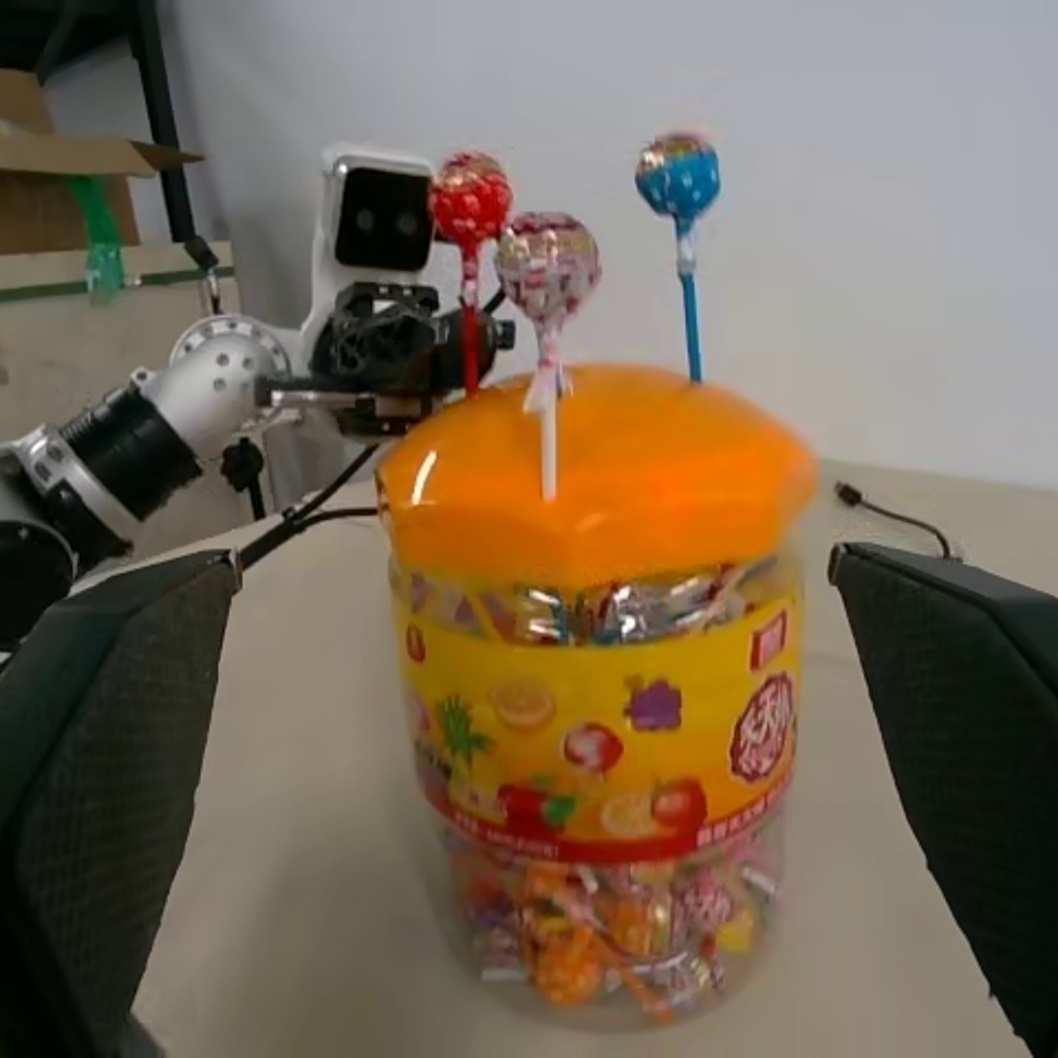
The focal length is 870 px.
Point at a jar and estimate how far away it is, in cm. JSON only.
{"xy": [598, 638], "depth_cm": 22.6}
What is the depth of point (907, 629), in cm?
8.8
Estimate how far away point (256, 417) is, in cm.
39.8
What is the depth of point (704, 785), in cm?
24.4
